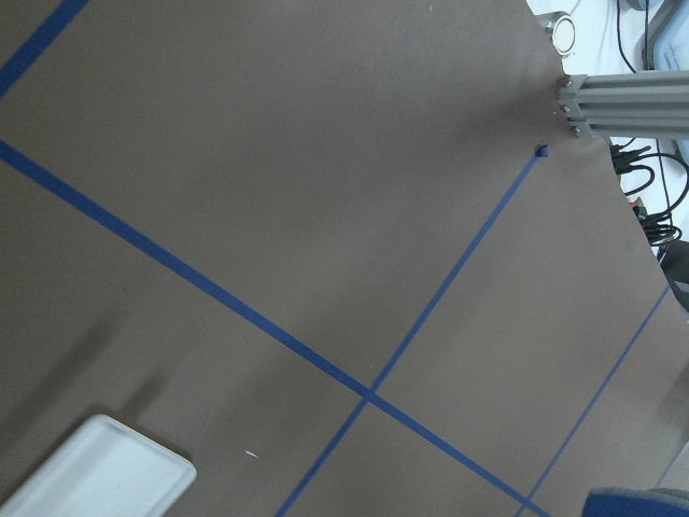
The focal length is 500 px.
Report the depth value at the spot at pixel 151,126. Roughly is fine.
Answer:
0.34 m
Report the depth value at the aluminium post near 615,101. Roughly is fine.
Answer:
0.49 m
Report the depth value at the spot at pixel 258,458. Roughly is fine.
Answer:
0.45 m
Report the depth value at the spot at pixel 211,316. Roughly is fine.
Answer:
0.40 m
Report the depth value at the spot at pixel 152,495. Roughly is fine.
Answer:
0.40 m
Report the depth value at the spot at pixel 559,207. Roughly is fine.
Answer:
0.59 m
